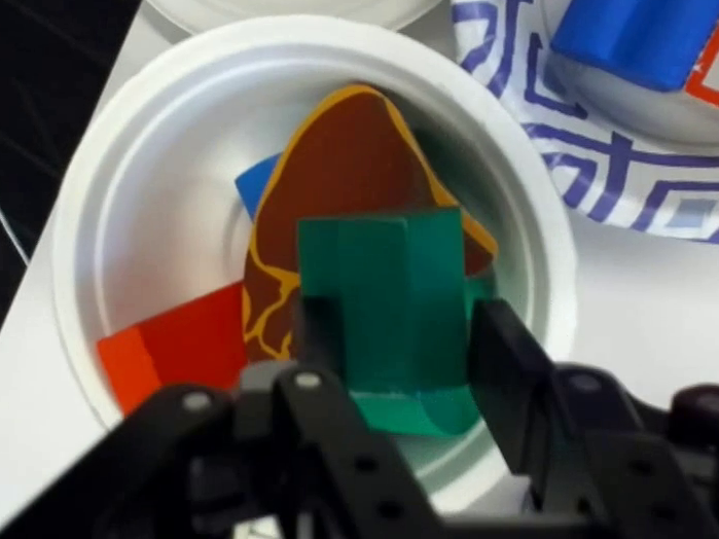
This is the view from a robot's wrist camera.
Operator: Can you see whether the patterned plate at (688, 184) or the green block at (386, 267) is farther from the camera?
Robot: The patterned plate
Operator: distance from the brown toy at (345, 165) to the white bowl at (75, 251) (mm)?
Robot: Approx. 86 millimeters
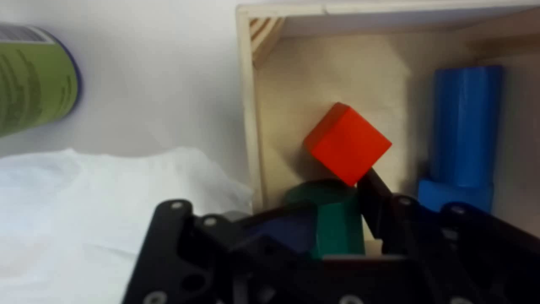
Operator: Can you see whether the green block at (341, 230) or the spot at pixel (151, 109) is farther from the camera?
Robot: The spot at pixel (151, 109)
Operator: distance from the spot at pixel (409, 60) to the red block at (347, 143) (mm)?
Robot: Approx. 68 millimeters
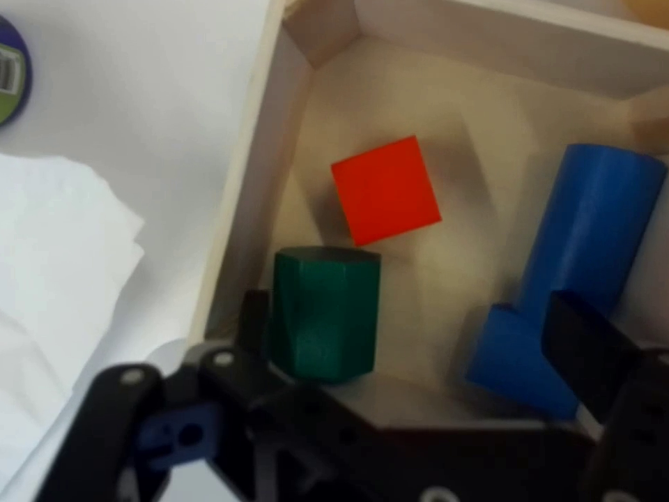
Operator: Can you see whether the green block at (324, 314) or the spot at pixel (117, 341) is farther from the camera?
Robot: The spot at pixel (117, 341)
Operator: distance from the spot at pixel (594, 157) to the box at (486, 42) (mm)?
Robot: Approx. 52 millimeters
